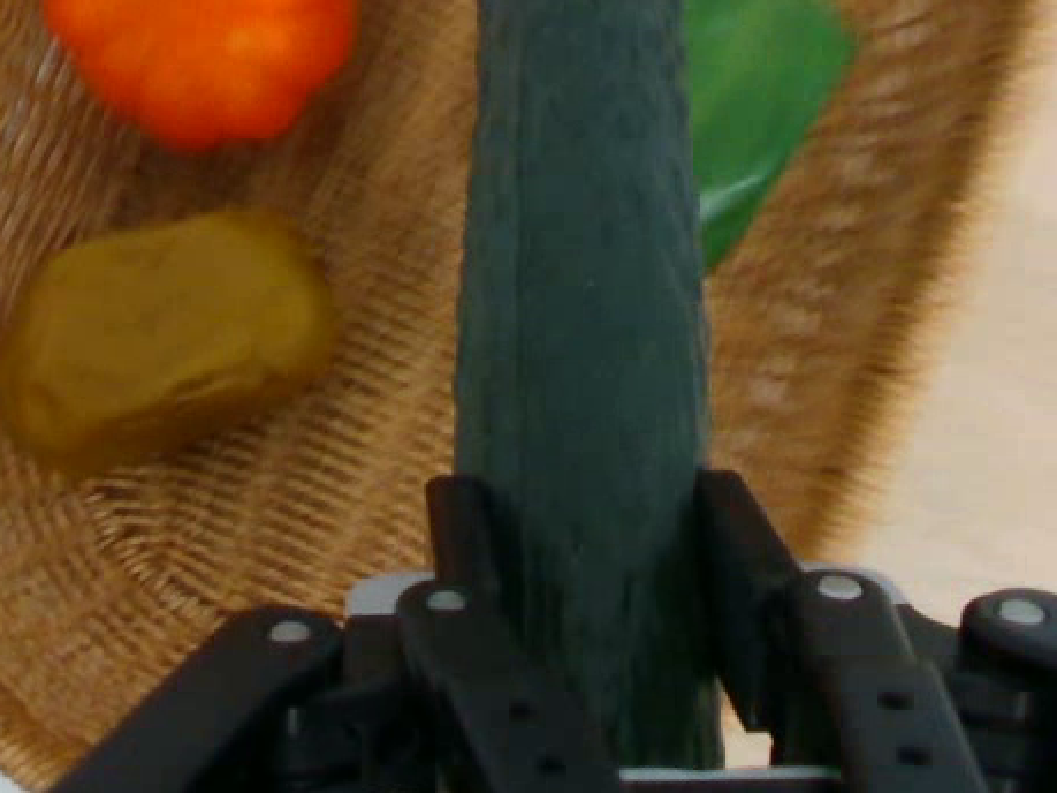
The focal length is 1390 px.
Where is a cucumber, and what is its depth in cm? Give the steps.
Position in the image: (583, 409)
Opposite edges: (461, 308), (700, 300)
Span in the image = sqrt((700 - 461)^2 + (308 - 300)^2) = 239 px
Real span ≈ 3.3 cm
Distance from the camera = focal length * real span / span in the image = 1390 * 3.3 / 239 = 19.2 cm
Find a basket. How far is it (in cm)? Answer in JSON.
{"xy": [31, 598], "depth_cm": 38.2}
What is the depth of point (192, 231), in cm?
35.6
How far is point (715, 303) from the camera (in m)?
0.389
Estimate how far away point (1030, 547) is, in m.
0.384
